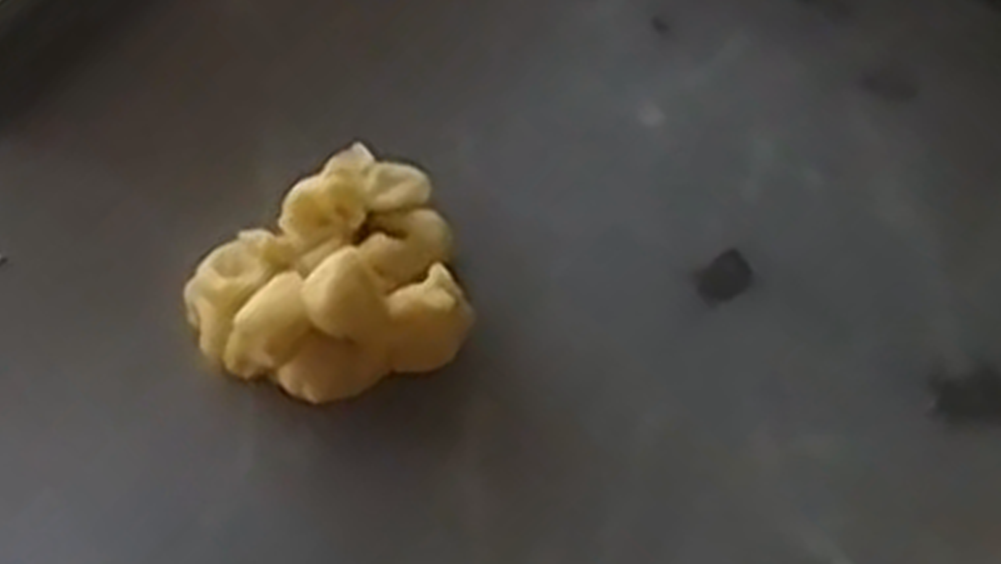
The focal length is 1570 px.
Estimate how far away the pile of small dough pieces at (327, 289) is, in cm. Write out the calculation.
Edge pixels: (197, 342), (451, 235)
Actual size ≈ 7.2 cm
Apparent size = √((451 − 197)² + (342 − 235)²) = 276 px
Distance from the camera = focal length × actual size ÷ apparent size = 1570 × 7.2 ÷ 276 = 41.0 cm
